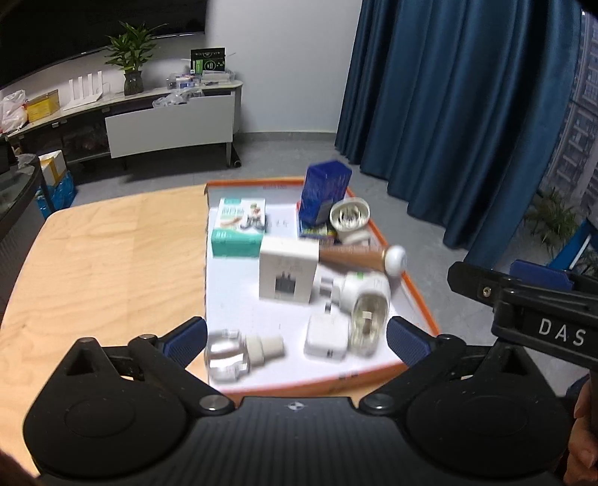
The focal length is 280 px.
<question>Let me know the depth of the wooden table at (x=105, y=254).</question>
<answer>About 33.5 cm.</answer>
<question>Let me know the depth of the blue carton at (x=327, y=193).</question>
<answer>About 36.3 cm.</answer>
<question>Let me know the depth of the spot at (x=458, y=331).</question>
<answer>About 78.3 cm.</answer>
<question>Let me know the depth of the orange-rimmed tray at (x=421, y=299).</question>
<answer>About 28.6 cm.</answer>
<question>Let me know the depth of the spot at (x=453, y=58).</question>
<answer>About 81.6 cm.</answer>
<question>Let me know the depth of the spot at (x=244, y=374).</question>
<answer>About 23.3 cm.</answer>
<question>How far away does the spot at (x=124, y=436) sit from the point where this was shot?</question>
<answer>About 4.1 cm.</answer>
<question>Tell me how far into the scene the spot at (x=242, y=65) sits, measured from the camera.</question>
<answer>About 133.0 cm.</answer>
